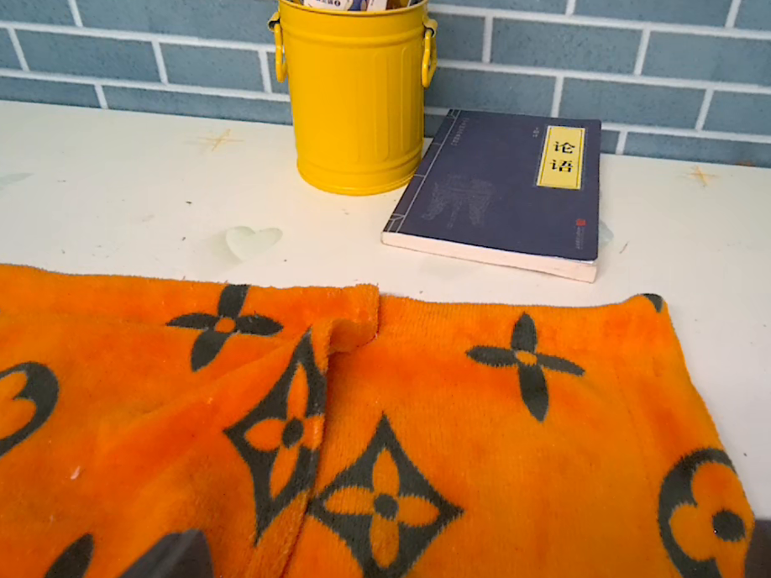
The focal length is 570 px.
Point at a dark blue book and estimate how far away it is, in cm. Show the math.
Position in the image: (501, 197)
Endpoints: (418, 169), (598, 202)
Size in pixels = √((598 - 418)² + (202 - 169)²) = 183 px
Actual size ≈ 12.8 cm
Depth = focal length · actual size / size in pixels = 570 · 12.8 / 183 = 39.9 cm
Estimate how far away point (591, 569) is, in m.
0.21
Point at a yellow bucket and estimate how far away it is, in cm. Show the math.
Position in the image: (356, 64)
Endpoints: (352, 11), (355, 194)
Size in pixels = √((355 - 352)² + (194 - 11)²) = 183 px
Actual size ≈ 11.4 cm
Depth = focal length · actual size / size in pixels = 570 · 11.4 / 183 = 35.5 cm
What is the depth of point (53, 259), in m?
0.33
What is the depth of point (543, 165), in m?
0.42
